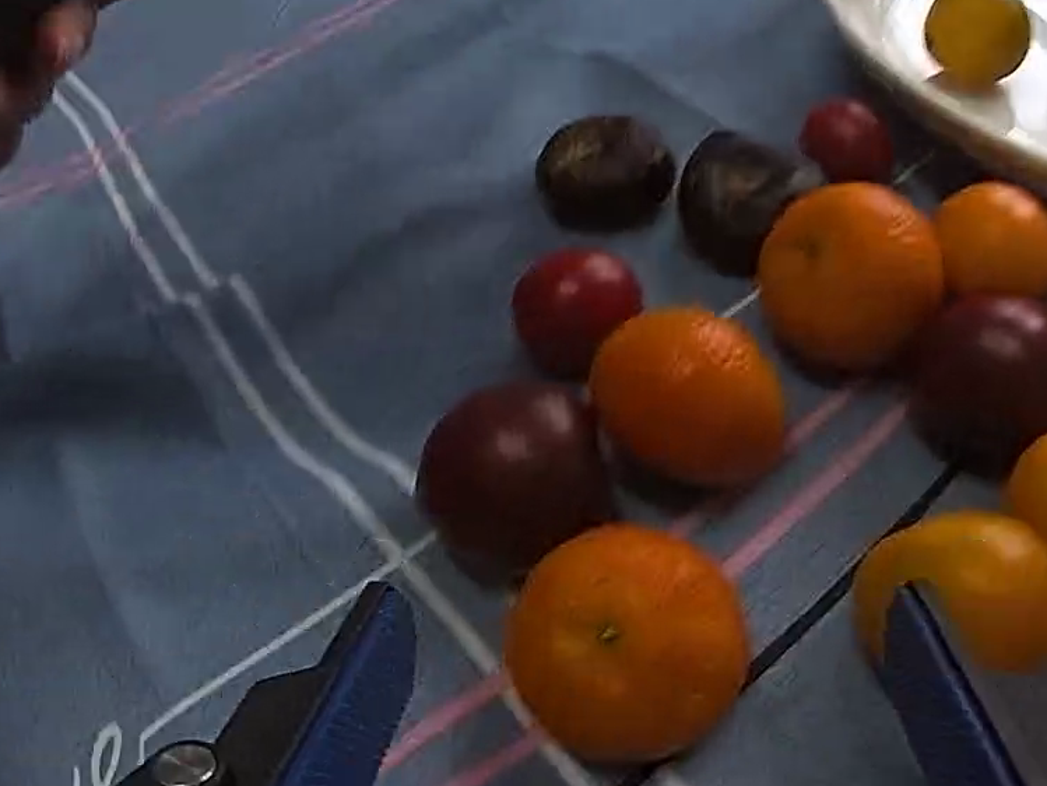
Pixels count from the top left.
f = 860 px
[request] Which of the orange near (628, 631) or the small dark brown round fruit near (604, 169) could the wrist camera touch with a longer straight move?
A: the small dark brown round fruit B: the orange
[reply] A
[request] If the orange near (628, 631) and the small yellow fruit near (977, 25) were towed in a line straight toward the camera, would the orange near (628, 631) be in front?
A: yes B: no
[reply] A
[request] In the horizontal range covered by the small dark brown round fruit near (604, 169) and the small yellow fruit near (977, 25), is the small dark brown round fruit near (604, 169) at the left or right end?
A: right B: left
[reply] B
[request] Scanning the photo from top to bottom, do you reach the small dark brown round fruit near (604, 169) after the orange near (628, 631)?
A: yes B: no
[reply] B
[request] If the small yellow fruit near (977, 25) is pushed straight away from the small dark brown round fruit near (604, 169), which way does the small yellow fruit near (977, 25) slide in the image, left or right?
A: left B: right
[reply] B
